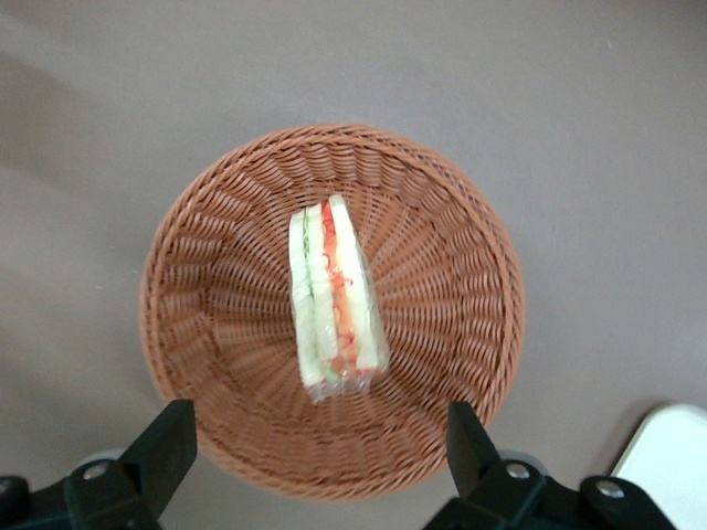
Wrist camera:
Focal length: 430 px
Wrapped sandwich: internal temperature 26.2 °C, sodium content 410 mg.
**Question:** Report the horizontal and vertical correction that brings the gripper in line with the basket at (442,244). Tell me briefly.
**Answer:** Roughly 8.6 centimeters right and 4.1 centimeters up.

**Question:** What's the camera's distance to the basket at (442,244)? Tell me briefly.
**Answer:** Its depth is about 36.2 centimeters.

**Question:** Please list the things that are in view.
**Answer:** The view contains a wrapped sandwich, a woven basket, two black gripper fingers, a grey surface and part of a white object.

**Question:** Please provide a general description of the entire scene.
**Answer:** A round, brown woven basket rests on a plain grey surface, and a wrapped sandwich with white bread and green and orange-red fillings lies inside it. Two black gripper fingers enter from the bottom of the view, and part of a white object with a rounded corner is visible at the lower right.

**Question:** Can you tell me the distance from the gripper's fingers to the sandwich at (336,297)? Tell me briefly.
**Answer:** About 11.0 centimeters.

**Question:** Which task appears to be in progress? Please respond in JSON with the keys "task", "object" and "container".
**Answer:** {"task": "picking up or placing an item", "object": "wrapped sandwich", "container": "woven basket"}

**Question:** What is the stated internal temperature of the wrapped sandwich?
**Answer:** The stated internal temperature of the wrapped sandwich is 26.2 °C.

